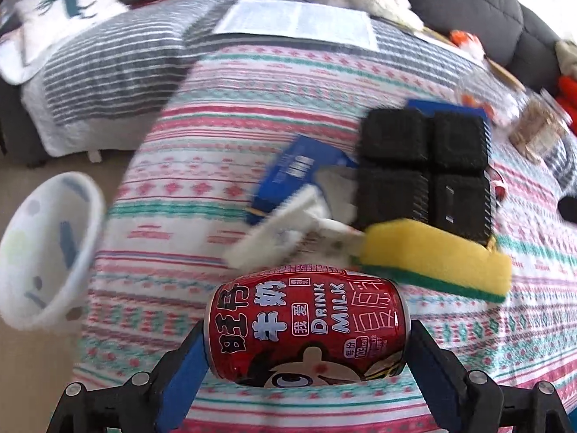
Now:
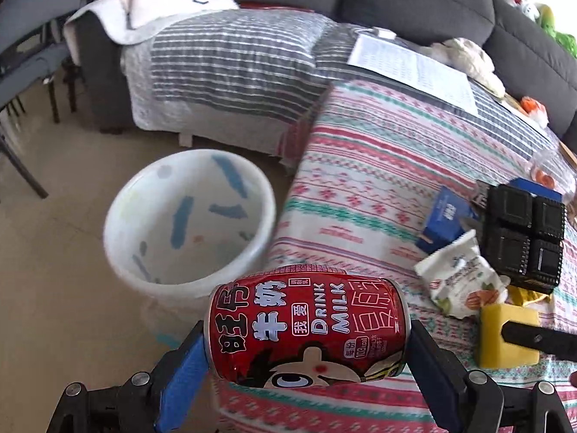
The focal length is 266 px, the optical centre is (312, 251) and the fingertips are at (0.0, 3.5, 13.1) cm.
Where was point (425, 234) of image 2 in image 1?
[253, 205]
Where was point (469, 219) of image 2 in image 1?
[339, 170]
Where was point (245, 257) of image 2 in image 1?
[70, 281]
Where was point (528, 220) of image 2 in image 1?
[418, 149]
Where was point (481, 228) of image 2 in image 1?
[357, 178]
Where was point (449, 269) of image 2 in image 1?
[273, 249]
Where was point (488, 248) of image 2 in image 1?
[362, 203]
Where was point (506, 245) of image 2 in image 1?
[386, 193]
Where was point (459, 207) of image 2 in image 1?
[322, 158]
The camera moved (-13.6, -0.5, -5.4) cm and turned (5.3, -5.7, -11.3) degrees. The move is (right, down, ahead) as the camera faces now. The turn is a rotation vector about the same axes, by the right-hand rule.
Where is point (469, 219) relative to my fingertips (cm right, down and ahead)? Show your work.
Match in image 1: (339, 170)
Lens distortion: too large to triangulate
Estimated depth ≈ 27.8 cm
Right of the camera ≈ 18.9 cm
Down from the camera ≈ -3.7 cm
From the fingertips = (right, down, depth) - fingertips = (18.9, -3.7, 27.8) - (0.0, 3.5, 13.1) = (18.9, -7.2, 14.7) cm
If I closed now, would that point be between the fingertips? no
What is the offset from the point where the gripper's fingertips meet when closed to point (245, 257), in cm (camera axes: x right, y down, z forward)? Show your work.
Match in image 1: (70, 281)
Lens distortion: too large to triangulate
Estimated depth ≈ 22.9 cm
Right of the camera ≈ -5.9 cm
Down from the camera ≈ 0.6 cm
From the fingertips = (right, down, depth) - fingertips = (-5.9, 0.6, 22.9) - (0.0, 3.5, 13.1) = (-5.9, -2.9, 9.8) cm
If I closed now, would that point be between the fingertips? no
